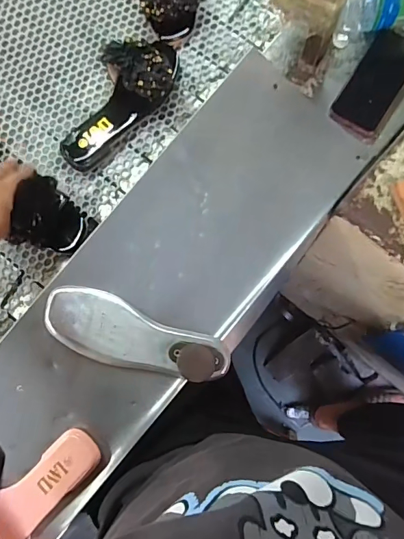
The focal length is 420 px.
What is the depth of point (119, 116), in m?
0.611
